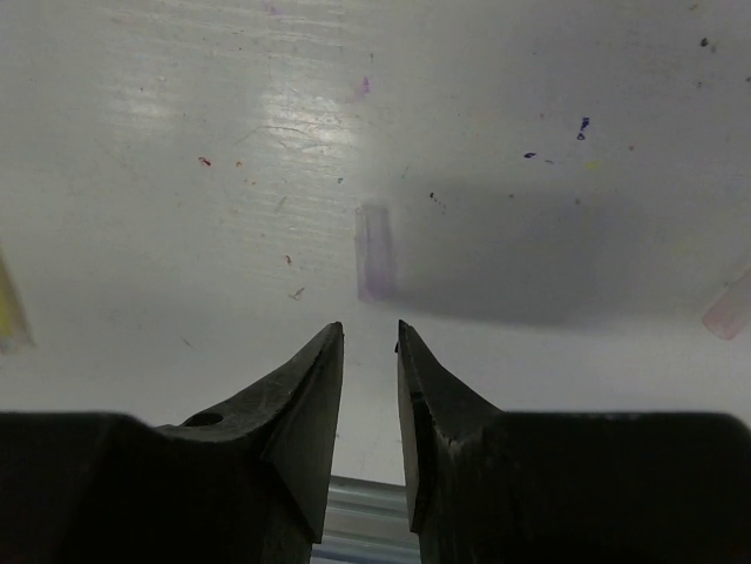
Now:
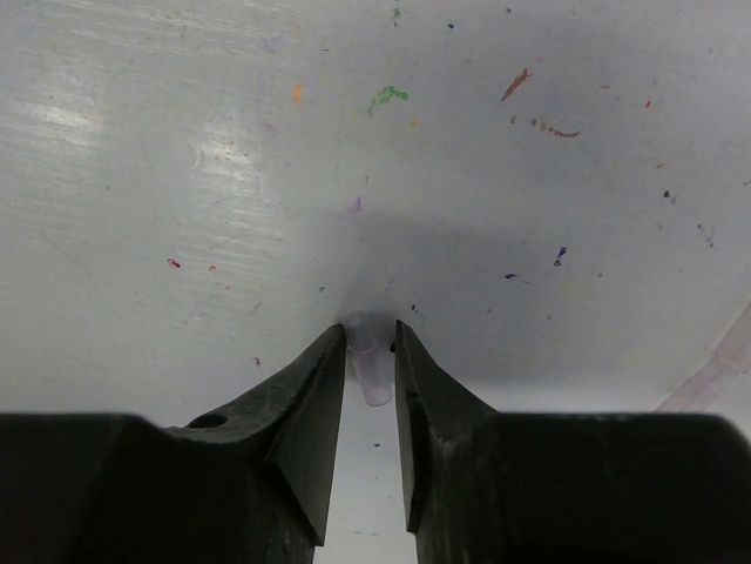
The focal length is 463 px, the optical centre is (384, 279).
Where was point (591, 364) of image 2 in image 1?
[630, 256]
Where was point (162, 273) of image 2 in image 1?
[195, 171]
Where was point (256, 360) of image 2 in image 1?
[287, 258]
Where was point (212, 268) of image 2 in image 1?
[239, 164]
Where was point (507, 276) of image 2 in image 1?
[527, 155]
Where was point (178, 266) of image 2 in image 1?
[209, 164]
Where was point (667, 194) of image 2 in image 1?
[704, 42]
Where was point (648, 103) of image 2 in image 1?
out of view
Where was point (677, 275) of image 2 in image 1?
[725, 143]
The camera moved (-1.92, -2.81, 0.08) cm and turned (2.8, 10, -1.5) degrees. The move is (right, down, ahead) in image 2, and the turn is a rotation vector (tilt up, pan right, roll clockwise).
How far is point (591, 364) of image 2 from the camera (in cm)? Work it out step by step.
In image 1: (630, 256)
Lens distortion: small
Corrected for the turn = (630, 256) rotated by (-2.8, -10, 1.5) degrees = (534, 285)
Disparity in y = 285 - 364 = -79 px
Pixels from centre = 285 - 279 = 6 px
Depth = (focal length · move down - pixels from centre · move ahead) / disparity = (463 · (-2.81) - 6 · 0.08) / (-79) = (-1301.03 - 0.48) / (-79) = -1301.51 / (-79) = 16.5 cm
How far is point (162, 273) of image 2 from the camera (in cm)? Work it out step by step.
In image 1: (195, 171)
Lens distortion: small
Corrected for the turn = (195, 171) rotated by (-2.8, -10, 1.5) degrees = (98, 179)
Disparity in y = 179 - 273 = -94 px
Pixels from centre = 179 - 279 = -100 px
Depth = (focal length · move down - pixels from centre · move ahead) / disparity = (463 · (-2.81) - (-100) · 0.08) / (-94) = (-1301.03 - (-8)) / (-94) = -1293.03 / (-94) = 13.8 cm
